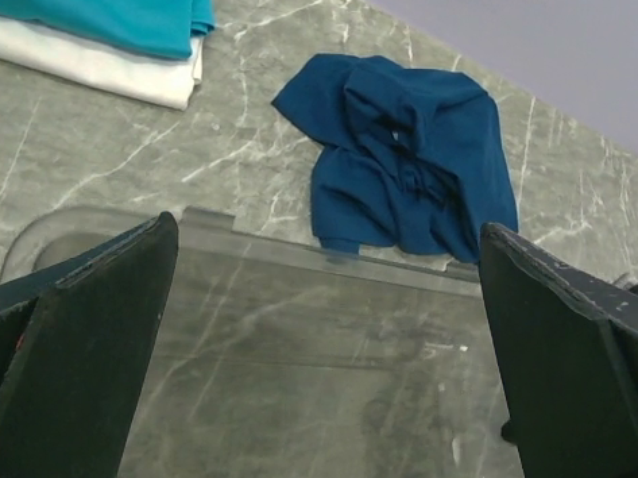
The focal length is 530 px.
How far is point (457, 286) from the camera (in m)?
0.560
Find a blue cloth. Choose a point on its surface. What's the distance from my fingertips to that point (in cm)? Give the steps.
Where the fingertips would meet: at (326, 232), depth ≈ 14.9 cm
Blue cloth: at (410, 172), depth ≈ 51.7 cm
Ahead = object depth − fingertip depth = 51.7 − 14.9 = 36.8 cm
Right of the fingertips ≈ 6.8 cm
Down from the fingertips ≈ -1.5 cm
Straight-line distance = √(ahead² + right² + down²) = √(36.8² + 6.8² + (-1.5)²) = 37.5 cm
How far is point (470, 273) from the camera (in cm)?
57.9
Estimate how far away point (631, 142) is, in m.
0.890
